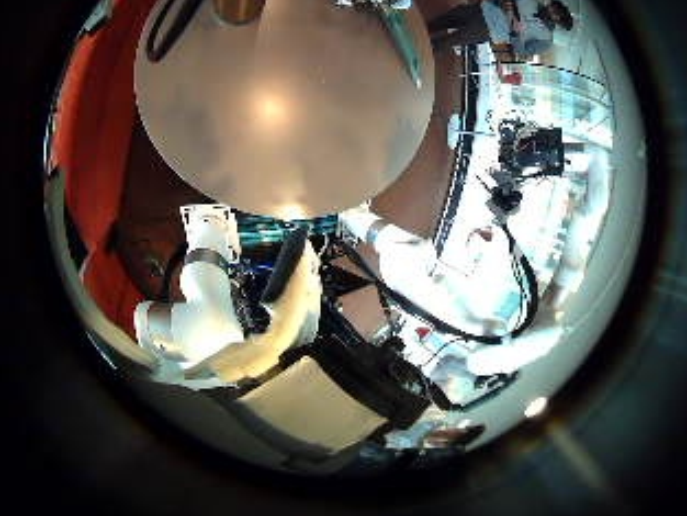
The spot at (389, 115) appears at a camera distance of 33.5 centimetres.
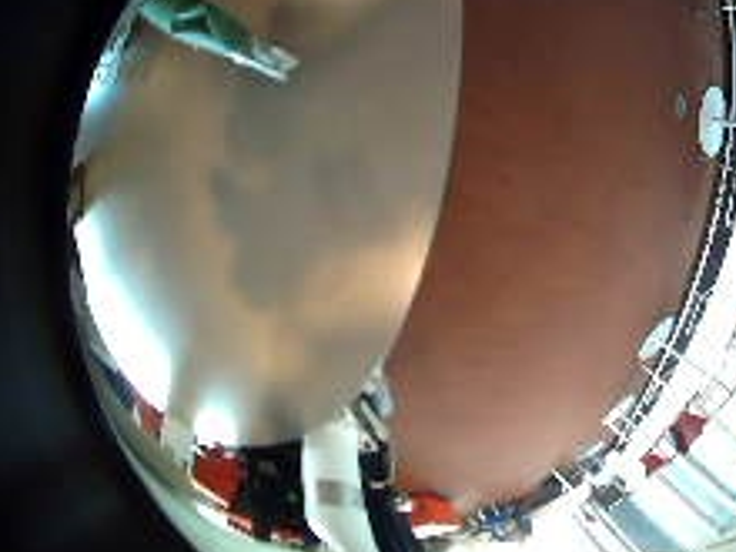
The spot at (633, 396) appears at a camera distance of 191.1 centimetres.
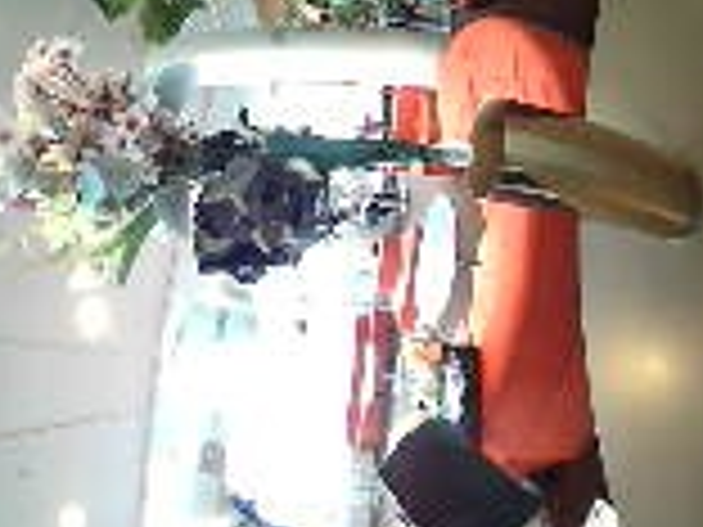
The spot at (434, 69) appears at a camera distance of 270.0 centimetres.
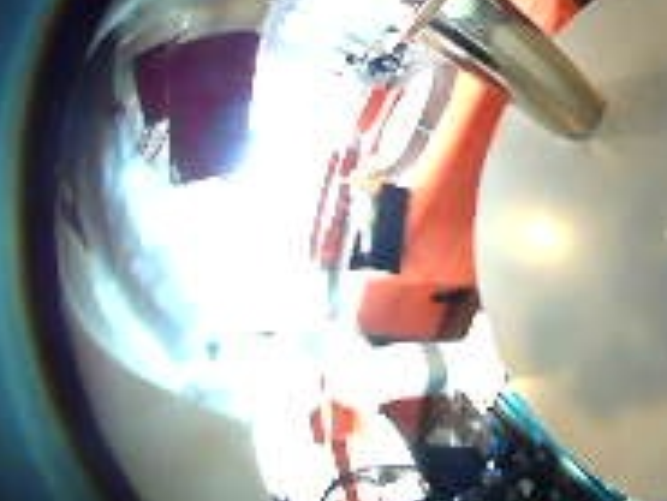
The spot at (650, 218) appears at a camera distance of 14.4 centimetres.
